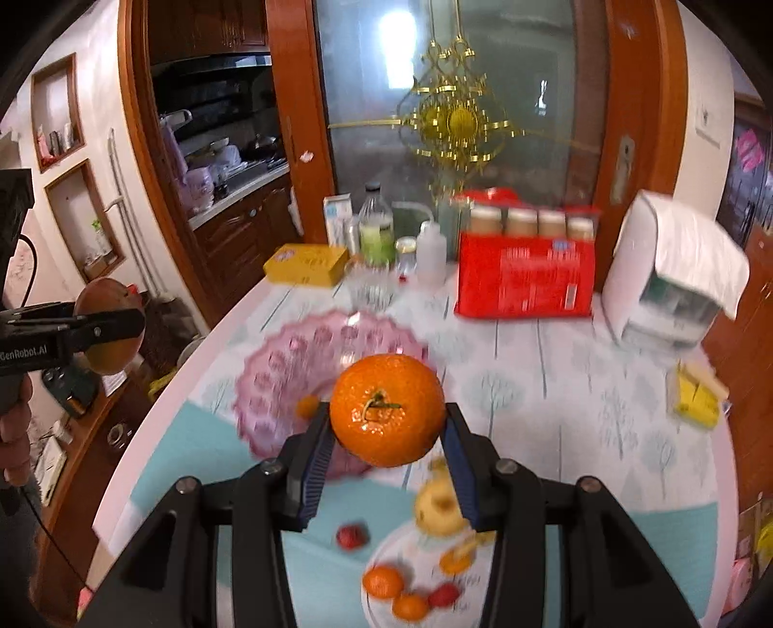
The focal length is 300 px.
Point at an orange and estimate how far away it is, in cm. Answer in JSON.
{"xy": [387, 404], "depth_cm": 9.7}
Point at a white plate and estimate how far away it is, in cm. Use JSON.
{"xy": [417, 552], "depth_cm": 27.1}
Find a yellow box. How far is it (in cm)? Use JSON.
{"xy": [309, 264], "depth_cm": 62.1}
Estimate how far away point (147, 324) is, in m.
1.05
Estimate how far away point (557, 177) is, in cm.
48.8
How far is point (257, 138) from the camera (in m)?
1.55
